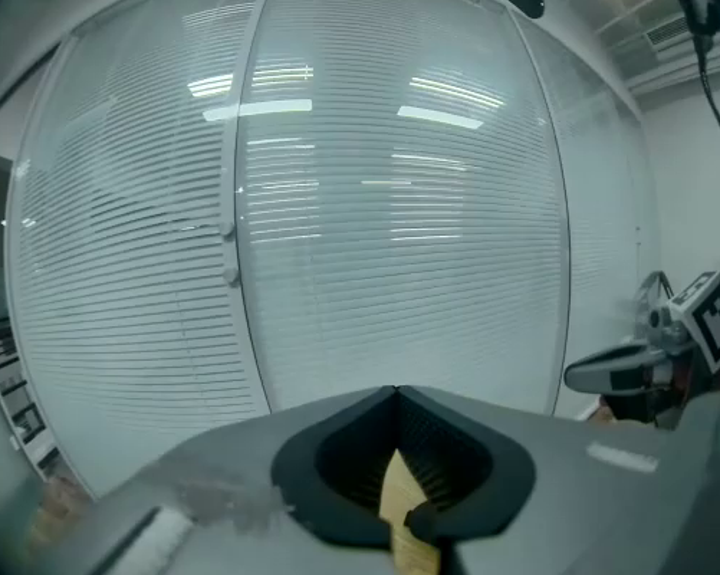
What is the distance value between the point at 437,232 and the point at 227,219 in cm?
52.1

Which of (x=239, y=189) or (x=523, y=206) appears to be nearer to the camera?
(x=239, y=189)

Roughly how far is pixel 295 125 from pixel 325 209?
22.4cm

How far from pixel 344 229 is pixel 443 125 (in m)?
0.421

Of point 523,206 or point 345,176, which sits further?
point 523,206

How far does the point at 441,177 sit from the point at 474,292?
352 mm

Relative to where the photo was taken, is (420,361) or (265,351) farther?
(420,361)

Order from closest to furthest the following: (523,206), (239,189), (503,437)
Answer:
(503,437), (239,189), (523,206)

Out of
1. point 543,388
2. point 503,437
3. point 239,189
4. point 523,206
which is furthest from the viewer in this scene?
point 543,388

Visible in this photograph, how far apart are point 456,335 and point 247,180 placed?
69.6 cm

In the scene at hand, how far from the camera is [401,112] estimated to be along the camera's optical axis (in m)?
0.469

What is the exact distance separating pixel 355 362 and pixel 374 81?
76.6cm

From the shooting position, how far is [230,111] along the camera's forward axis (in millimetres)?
400

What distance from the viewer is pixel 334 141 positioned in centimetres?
46.0

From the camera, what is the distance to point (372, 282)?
538mm

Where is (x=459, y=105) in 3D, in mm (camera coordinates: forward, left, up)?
(488, -291, 556)

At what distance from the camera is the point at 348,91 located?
17.18 inches

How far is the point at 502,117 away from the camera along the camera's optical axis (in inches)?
20.47

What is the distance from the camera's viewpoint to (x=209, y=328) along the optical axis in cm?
48.5

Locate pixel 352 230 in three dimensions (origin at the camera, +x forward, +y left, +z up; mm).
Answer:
(508, 18, 136)

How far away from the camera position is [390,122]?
470mm

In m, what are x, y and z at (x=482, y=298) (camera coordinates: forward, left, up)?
(0.608, -0.376, -0.038)

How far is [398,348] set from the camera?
0.581 m
